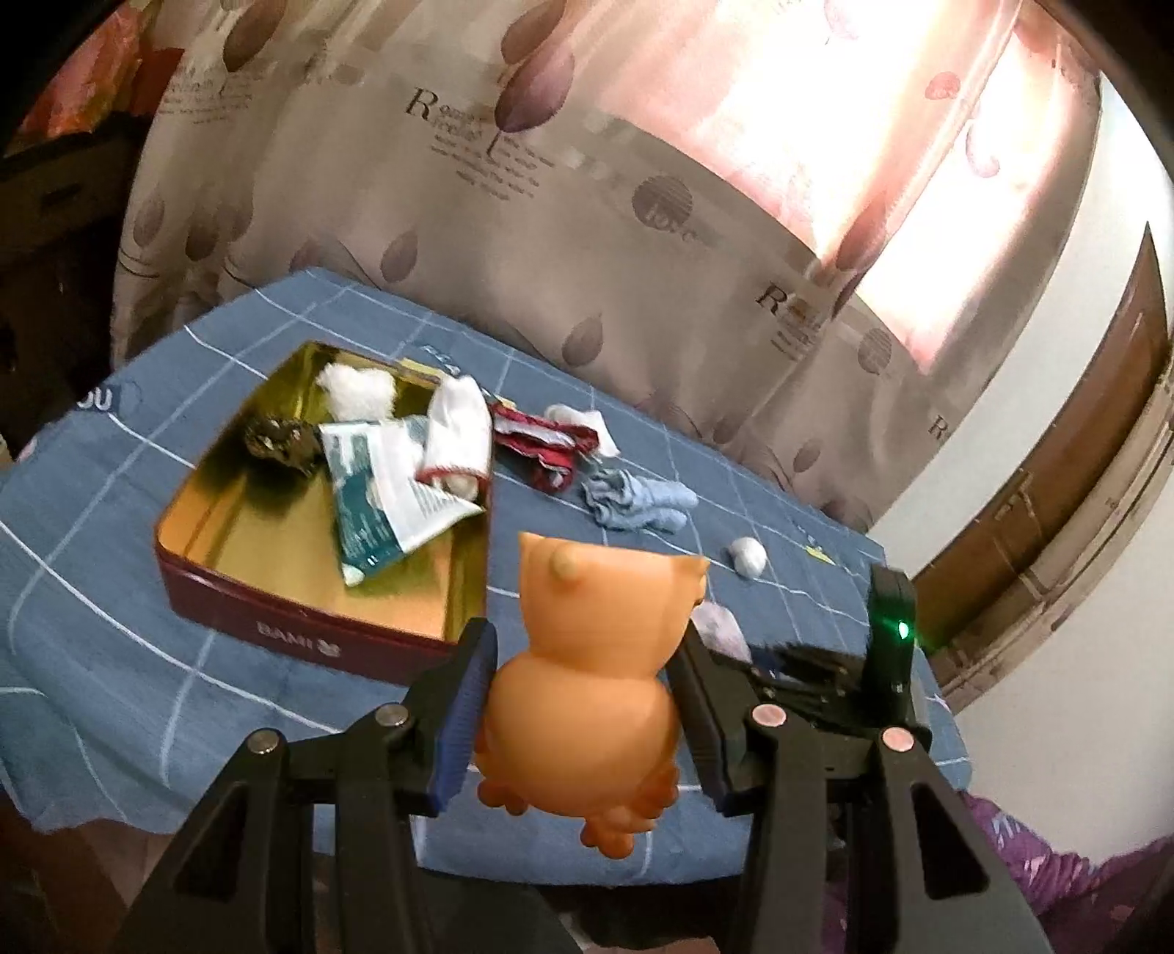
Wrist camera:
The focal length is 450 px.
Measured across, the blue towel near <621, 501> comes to 2.0 inches.
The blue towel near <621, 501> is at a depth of 15.5 inches.
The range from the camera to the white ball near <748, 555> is 18.2 inches.
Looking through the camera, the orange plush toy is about 3.3 inches away.
